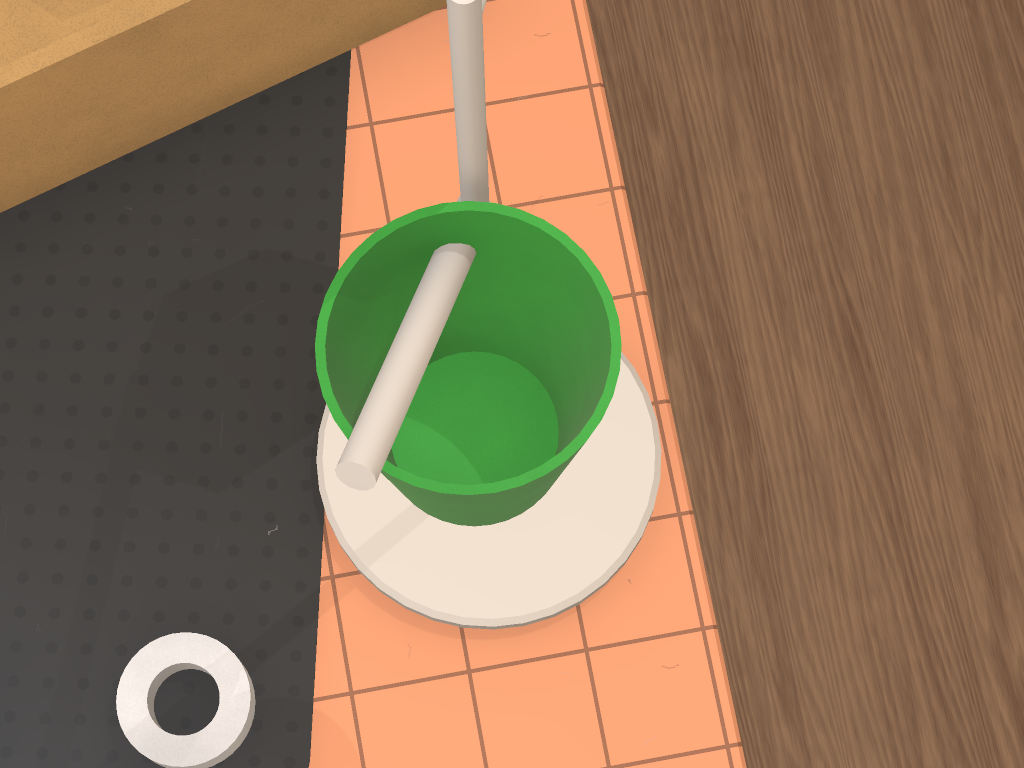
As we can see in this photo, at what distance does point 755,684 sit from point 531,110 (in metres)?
0.942

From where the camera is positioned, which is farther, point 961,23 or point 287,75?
point 961,23

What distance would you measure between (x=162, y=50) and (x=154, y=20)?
0.030m

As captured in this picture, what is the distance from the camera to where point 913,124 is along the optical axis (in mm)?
2055

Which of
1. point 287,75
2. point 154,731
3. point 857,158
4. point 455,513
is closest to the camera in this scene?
point 455,513

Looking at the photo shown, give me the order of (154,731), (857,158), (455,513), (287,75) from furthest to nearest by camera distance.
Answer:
(857,158) > (287,75) > (154,731) > (455,513)

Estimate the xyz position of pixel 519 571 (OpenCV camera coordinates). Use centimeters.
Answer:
(0.3, 8.4, 100.7)

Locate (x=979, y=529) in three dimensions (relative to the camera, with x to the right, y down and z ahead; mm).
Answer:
(407, 127, 1954)

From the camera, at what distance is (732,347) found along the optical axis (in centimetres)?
199.9

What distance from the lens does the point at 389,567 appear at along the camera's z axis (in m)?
1.008

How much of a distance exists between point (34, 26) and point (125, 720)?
343mm

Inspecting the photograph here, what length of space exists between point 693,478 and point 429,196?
0.932 meters

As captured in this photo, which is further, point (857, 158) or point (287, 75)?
point (857, 158)

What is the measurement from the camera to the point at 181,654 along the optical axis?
993mm

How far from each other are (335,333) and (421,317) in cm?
2.6

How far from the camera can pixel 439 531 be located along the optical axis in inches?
39.84

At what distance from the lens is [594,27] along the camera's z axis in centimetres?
208.1

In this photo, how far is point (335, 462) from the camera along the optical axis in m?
1.021

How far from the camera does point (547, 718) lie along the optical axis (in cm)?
100.6

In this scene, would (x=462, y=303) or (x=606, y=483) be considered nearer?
(x=462, y=303)

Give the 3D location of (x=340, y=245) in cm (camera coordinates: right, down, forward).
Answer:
(-8.1, -6.6, 106.6)

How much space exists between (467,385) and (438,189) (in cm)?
32.9

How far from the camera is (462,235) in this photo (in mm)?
681
